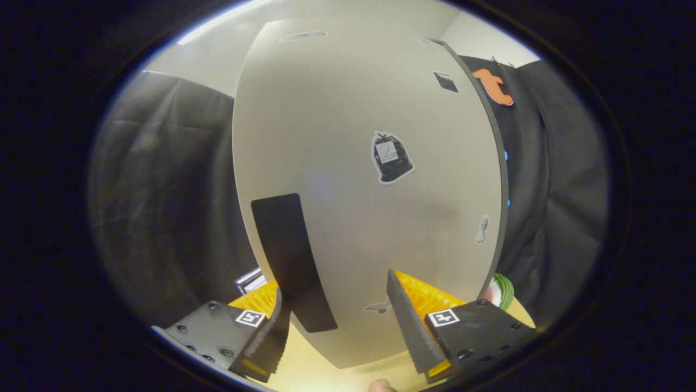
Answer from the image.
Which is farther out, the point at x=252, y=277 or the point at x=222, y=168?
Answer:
The point at x=222, y=168
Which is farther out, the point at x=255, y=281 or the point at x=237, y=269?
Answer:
The point at x=237, y=269
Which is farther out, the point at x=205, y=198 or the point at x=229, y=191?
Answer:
The point at x=229, y=191
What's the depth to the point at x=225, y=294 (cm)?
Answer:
Approximately 50.5 centimetres
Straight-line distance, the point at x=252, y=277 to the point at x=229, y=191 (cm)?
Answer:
Approximately 48.0 centimetres
